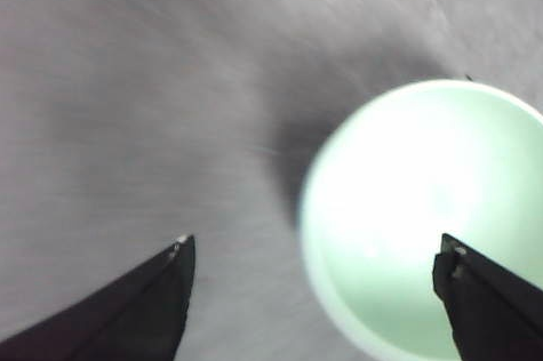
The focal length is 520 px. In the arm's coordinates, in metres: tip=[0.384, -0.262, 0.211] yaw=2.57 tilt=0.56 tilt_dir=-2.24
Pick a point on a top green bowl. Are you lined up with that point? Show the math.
Top green bowl: pixel (446, 217)
Where the gripper would land: (298, 254)
Offset right in the image ≈ 0.095 m
Offset up in the image ≈ 0.023 m
Image right, in the arm's axes = (cos(yaw), sin(yaw)) = (cos(2.57), sin(2.57)) = (-0.841, 0.541)
Image up, in the arm's axes = (-sin(yaw), cos(yaw)) = (-0.541, -0.841)
Move = offset right · image right + offset up · image up = 0.095 · (-0.841, 0.541) + 0.023 · (-0.541, -0.841) = (-0.092, 0.032) m
Goal = tip + move = (0.384, -0.262) + (-0.092, 0.032) = (0.292, -0.230) m
Length of the move = √((-0.092)² + 0.032²) = 0.097 m
Lined up (within 0.02 m)? 0.097 ≥ 0.02, so no
